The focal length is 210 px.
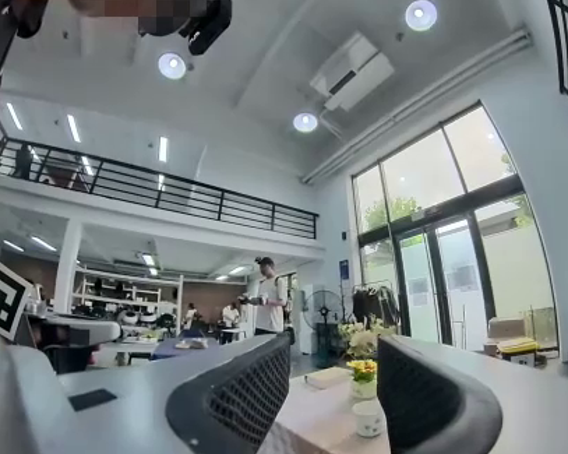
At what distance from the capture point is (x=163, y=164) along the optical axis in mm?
6137

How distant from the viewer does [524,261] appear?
1.689m

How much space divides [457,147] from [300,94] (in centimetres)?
360.2

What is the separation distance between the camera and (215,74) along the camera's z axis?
424.9 cm

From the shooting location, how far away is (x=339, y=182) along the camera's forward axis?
202.50 inches

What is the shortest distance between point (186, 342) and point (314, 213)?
4.438 metres

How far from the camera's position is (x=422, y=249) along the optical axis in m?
3.187

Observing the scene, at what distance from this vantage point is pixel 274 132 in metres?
5.673

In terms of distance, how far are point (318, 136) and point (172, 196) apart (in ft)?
12.999

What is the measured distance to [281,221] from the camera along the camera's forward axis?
5159mm

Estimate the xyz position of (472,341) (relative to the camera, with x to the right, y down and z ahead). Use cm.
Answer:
(274.1, 177.4, 208.8)

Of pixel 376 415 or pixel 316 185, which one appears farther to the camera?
pixel 316 185

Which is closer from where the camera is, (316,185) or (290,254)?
(290,254)

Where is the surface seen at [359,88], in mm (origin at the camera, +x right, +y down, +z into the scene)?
(1358, -2748, 3501)

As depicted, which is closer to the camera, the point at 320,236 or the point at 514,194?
the point at 514,194

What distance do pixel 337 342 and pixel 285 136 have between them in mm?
5419

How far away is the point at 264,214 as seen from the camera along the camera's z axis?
4.939 metres

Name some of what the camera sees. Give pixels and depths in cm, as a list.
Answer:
- cup (366, 418): 44.4 cm
